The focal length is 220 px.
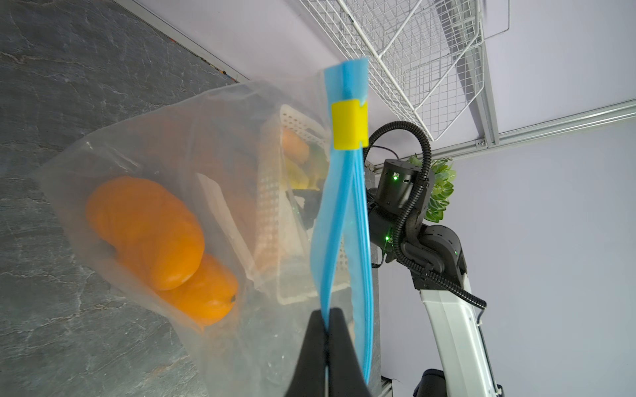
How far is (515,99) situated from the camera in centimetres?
54.0

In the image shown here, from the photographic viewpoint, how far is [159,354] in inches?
11.76

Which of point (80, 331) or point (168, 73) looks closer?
point (80, 331)

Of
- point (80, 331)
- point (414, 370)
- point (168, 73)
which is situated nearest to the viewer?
point (80, 331)

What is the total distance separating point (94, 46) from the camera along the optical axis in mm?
289

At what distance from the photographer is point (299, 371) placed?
0.220ft

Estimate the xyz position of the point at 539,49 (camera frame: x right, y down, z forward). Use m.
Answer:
(0.403, -0.254, 0.410)

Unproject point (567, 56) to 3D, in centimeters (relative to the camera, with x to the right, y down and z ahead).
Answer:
(46.9, -24.9, 42.3)

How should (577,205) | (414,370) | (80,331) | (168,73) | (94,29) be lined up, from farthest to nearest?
(414,370)
(577,205)
(168,73)
(94,29)
(80,331)

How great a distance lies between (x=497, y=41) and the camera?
39.7cm

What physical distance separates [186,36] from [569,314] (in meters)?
1.02

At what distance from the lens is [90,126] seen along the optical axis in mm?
275

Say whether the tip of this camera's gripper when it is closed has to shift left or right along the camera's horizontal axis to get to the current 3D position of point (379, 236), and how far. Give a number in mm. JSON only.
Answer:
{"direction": "right", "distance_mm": 83}

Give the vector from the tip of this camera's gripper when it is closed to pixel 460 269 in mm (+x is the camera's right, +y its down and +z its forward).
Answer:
(179, 39, 193)

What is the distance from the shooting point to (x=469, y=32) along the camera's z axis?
35.6 centimetres

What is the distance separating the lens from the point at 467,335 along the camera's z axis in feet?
0.94

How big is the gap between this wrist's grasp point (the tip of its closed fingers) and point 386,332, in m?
0.84

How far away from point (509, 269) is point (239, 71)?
850mm

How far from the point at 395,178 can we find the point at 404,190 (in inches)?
0.76

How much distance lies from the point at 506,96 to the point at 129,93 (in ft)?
2.45

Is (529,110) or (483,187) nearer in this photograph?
(529,110)

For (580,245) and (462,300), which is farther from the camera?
(580,245)

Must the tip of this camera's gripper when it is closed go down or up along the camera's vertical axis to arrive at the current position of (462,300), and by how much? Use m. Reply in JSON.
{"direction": "down", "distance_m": 0.074}

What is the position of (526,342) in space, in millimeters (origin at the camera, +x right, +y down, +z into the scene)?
(545, 364, 590)

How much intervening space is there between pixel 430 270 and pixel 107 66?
492mm

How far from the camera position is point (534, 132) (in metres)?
0.64

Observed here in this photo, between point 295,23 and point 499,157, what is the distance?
0.70 metres
